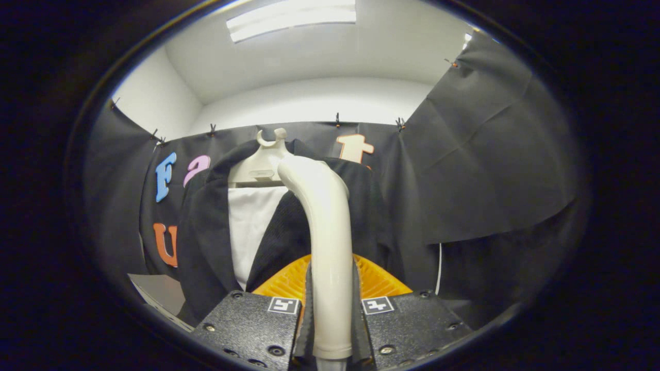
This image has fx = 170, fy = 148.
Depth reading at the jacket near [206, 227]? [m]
0.184 m
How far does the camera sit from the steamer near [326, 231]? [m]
0.112 m
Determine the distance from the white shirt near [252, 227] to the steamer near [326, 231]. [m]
0.154 m
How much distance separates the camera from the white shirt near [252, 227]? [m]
0.213 m
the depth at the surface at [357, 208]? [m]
0.233 m
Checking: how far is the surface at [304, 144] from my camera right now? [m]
0.305 m
